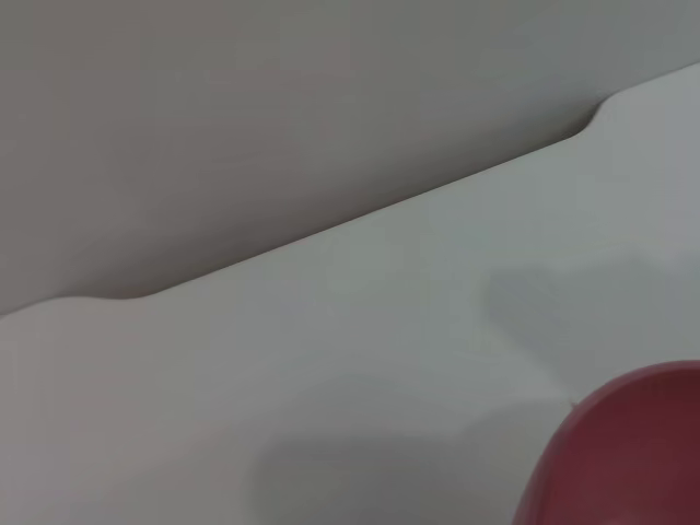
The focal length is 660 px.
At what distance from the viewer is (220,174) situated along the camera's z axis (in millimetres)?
379

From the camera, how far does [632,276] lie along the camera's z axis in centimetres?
38.5

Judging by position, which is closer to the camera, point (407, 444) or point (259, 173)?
point (407, 444)

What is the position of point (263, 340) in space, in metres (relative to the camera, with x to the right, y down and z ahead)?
(-0.044, 0.042, 0.370)

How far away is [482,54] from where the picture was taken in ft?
1.323

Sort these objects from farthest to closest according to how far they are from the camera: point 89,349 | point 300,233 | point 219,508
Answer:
point 300,233 → point 89,349 → point 219,508

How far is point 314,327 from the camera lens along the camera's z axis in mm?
373

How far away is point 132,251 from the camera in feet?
1.290

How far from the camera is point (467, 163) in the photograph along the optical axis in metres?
0.474

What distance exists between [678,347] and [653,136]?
17.4 cm

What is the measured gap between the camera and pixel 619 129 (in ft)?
1.536

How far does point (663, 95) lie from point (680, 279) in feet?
0.576

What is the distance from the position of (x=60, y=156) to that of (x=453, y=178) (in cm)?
26.5

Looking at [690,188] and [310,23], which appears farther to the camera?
[690,188]

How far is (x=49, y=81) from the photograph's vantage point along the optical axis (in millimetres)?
296

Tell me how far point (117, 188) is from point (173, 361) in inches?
3.83

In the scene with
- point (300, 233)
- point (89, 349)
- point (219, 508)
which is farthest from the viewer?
point (300, 233)

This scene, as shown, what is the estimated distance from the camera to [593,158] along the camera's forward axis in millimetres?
451

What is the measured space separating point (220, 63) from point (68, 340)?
176 millimetres

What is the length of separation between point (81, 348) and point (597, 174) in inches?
13.24

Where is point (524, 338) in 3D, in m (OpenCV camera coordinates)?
(0.098, 0.040, 0.362)

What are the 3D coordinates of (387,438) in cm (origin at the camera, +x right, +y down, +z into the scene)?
(2.2, 8.5, 33.0)
